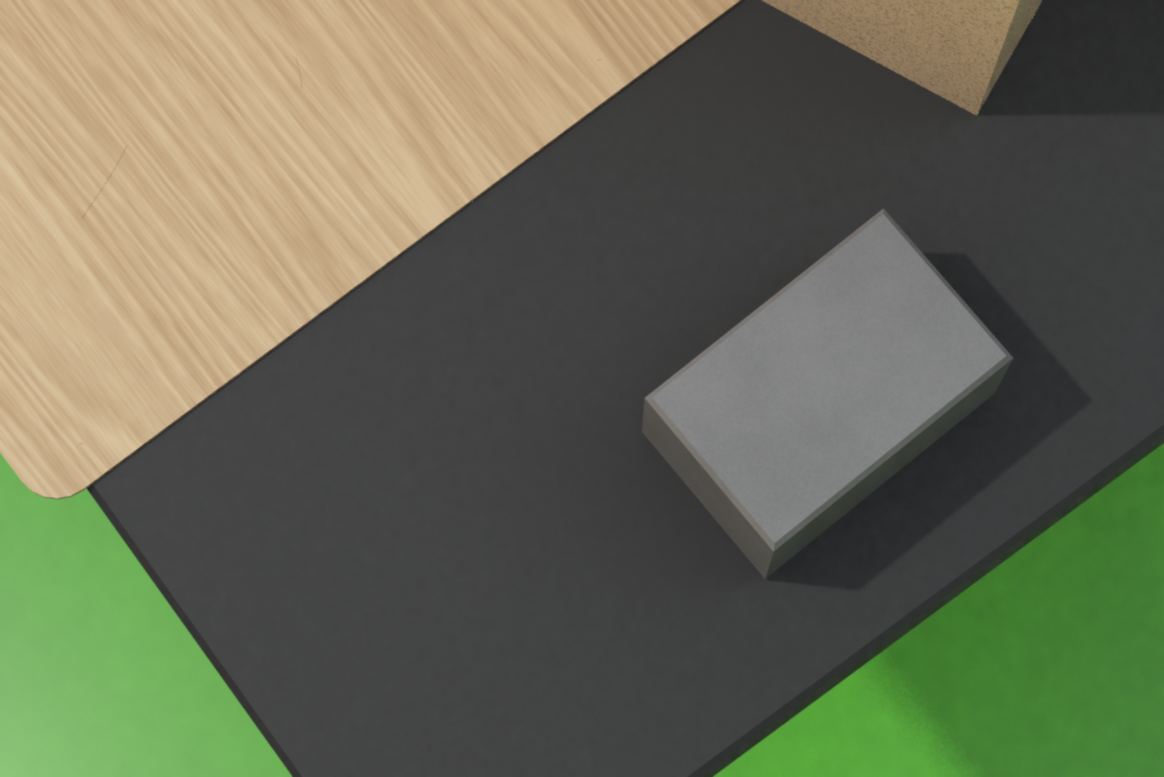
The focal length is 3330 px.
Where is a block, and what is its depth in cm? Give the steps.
Location: (824, 392)
Edges: (696, 495), (952, 288)
Apparent size = √((952 − 696)² + (495 − 288)²) = 329 px
Physical size ≈ 8.4 cm
Distance from the camera = focal length × physical size / apparent size = 3330 × 8.4 / 329 = 85.0 cm
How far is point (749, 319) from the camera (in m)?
0.837
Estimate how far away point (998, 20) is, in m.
0.824
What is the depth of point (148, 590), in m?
1.636
